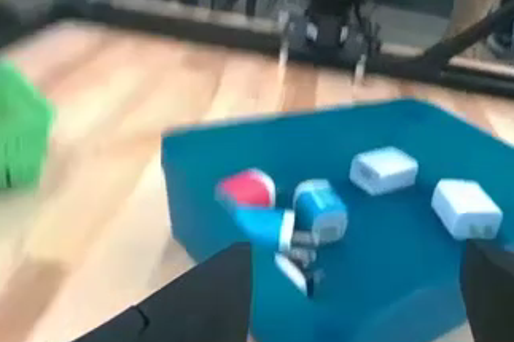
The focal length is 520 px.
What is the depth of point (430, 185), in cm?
47.3
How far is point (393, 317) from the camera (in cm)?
24.1
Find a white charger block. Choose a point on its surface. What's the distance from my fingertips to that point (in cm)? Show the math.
Where the fingertips would meet: at (364, 263), depth ≈ 11.0 cm
White charger block: at (470, 215), depth ≈ 39.1 cm
Forward = object depth − fingertip depth = 39.1 − 11.0 = 28.1 cm
Right of the fingertips ≈ 10.6 cm
Down from the fingertips ≈ 1.3 cm
Straight-line distance = √(forward² + right² + down²) = √(28.1² + 10.6² + 1.3²) = 30.1 cm
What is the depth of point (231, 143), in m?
0.365
